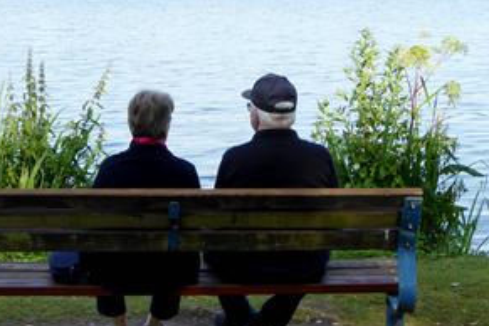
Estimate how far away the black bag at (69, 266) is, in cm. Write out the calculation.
Edge pixels: (48, 268), (82, 268)
Real span ≈ 14.6 cm
Span in the image = 82 − 48 = 34 px
Focal length ≈ 1320 px
Distance = focal length × real span ÷ span in the image = 1320 × 14.6 ÷ 34 = 566.8 cm
